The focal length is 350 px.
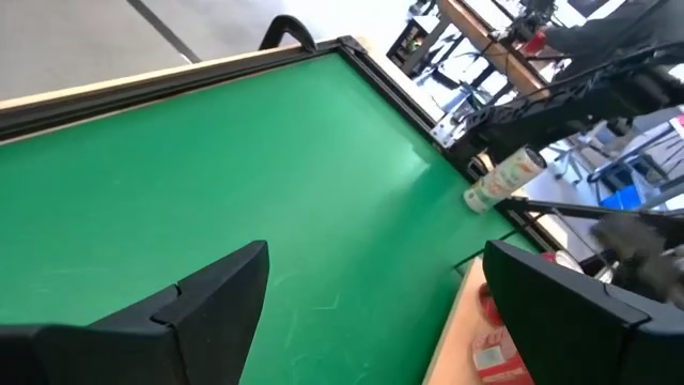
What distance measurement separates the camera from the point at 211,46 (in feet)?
6.07

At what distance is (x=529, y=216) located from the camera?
779 mm

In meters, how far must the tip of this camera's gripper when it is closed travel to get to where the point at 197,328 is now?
0.06

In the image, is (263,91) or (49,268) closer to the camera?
(49,268)

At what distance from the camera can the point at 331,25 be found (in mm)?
2821

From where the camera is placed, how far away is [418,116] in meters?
0.81

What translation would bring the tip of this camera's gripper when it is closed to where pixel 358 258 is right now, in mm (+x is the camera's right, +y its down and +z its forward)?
(9, 66, 362)

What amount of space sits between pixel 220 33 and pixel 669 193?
435.8cm

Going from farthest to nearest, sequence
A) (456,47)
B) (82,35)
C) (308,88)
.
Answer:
(456,47)
(82,35)
(308,88)

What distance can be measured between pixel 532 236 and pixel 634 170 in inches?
167.14

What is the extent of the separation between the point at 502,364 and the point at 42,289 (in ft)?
1.45

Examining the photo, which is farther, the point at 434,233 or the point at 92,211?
the point at 434,233

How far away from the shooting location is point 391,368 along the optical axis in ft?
1.32

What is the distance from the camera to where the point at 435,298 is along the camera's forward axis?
508mm

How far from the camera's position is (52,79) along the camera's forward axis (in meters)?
1.26

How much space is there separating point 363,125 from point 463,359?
1.420ft

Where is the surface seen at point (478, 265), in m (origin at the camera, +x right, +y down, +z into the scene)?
(0.204, 0.106, 0.527)

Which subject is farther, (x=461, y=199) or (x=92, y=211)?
(x=461, y=199)

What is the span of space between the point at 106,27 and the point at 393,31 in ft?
8.06

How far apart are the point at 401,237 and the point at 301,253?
0.18 m

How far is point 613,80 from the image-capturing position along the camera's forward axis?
46.8 centimetres

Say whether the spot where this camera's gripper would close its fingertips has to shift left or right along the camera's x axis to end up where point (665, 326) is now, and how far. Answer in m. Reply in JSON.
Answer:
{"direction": "right", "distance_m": 0.043}

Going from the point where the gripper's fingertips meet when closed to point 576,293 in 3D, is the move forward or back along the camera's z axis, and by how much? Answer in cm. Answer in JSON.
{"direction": "back", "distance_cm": 4.0}

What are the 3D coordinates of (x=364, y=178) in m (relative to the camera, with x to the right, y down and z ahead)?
(0.034, -0.030, 0.579)

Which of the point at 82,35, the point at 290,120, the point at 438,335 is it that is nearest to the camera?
the point at 438,335

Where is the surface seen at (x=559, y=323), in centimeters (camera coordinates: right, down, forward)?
(4.7, 2.8, 7.4)

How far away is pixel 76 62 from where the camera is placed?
1.35 metres
